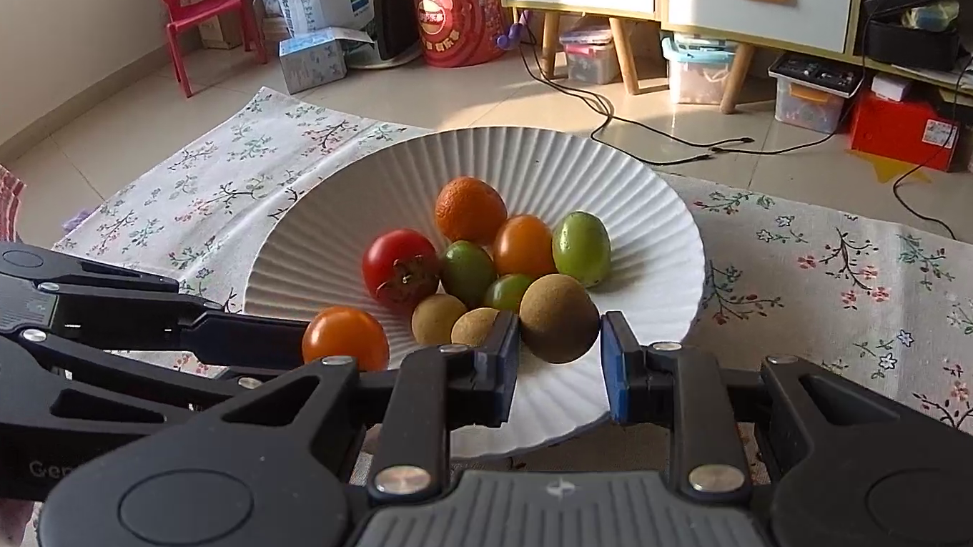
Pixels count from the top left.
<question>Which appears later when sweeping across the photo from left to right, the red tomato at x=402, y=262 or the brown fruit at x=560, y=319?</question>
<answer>The brown fruit</answer>
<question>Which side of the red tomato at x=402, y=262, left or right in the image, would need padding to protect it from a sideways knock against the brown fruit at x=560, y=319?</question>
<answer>Right</answer>
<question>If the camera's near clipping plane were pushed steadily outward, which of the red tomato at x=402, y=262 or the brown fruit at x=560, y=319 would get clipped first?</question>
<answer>The brown fruit</answer>
